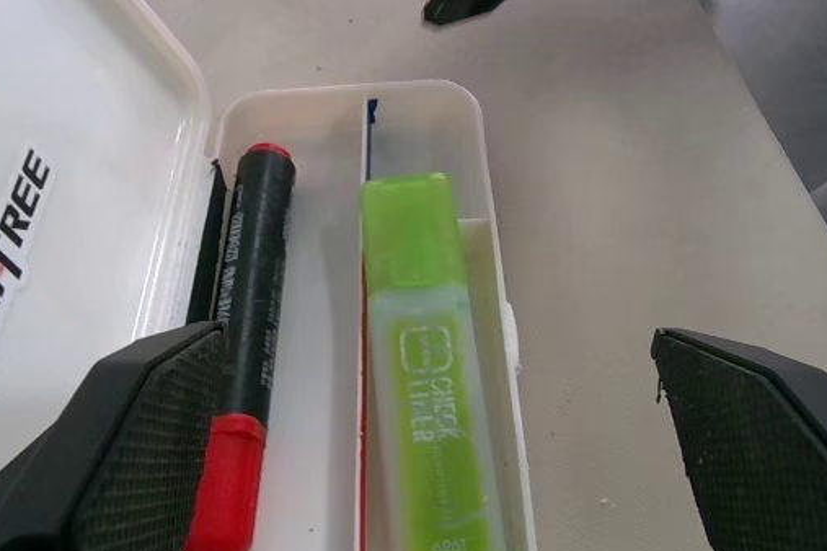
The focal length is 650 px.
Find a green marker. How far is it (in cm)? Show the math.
Pixel: (433, 400)
Opposite edges: (378, 415), (484, 403)
Apparent size = sqrt((484 - 378)^2 + (415 - 403)^2) = 107 px
Actual size ≈ 2.5 cm
Distance from the camera = focal length * actual size / apparent size = 650 * 2.5 / 107 = 15.2 cm
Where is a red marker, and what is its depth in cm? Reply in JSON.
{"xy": [240, 351], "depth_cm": 16.4}
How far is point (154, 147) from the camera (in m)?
0.20
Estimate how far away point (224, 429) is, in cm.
15.3
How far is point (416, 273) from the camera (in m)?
0.17
